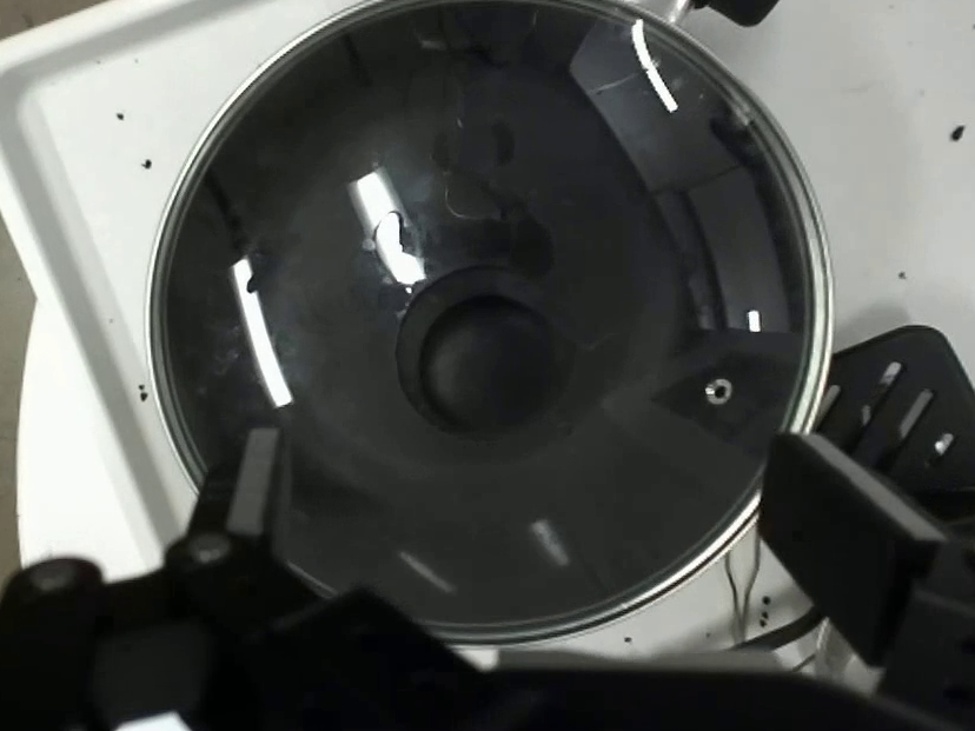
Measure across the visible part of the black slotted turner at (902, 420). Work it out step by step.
Actual span ≈ 7.8 cm
Endpoints: (858, 345), (943, 488)
Apparent span = √((943 - 858)² + (488 - 345)²) = 166 px
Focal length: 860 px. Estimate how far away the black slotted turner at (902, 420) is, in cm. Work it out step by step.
Distance = focal length · actual span / apparent span = 860 · 7.8 / 166 = 40.4 cm
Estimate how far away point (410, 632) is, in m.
0.093
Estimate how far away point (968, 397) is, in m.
0.385
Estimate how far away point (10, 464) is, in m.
1.393
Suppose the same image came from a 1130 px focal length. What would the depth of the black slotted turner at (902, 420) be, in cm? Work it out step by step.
Distance = focal length · actual span / apparent span = 1130 · 7.8 / 166 = 53.1 cm
